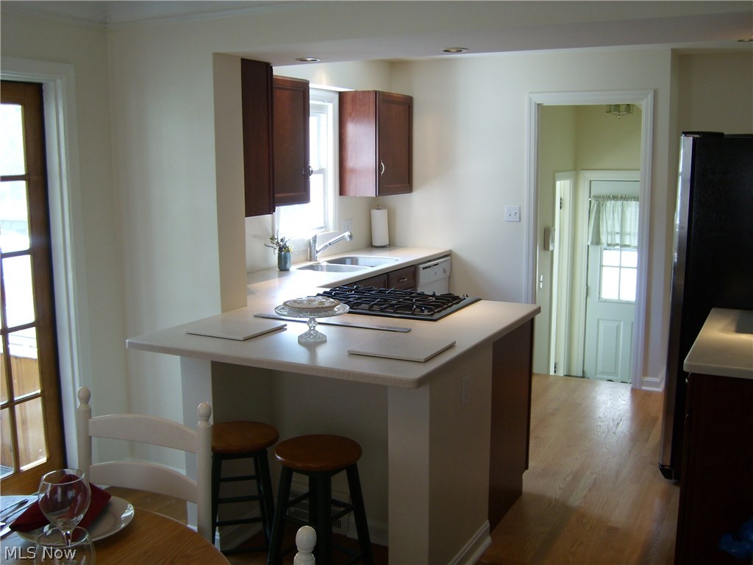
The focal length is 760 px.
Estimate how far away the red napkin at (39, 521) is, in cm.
187.3
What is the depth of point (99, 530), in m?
1.87
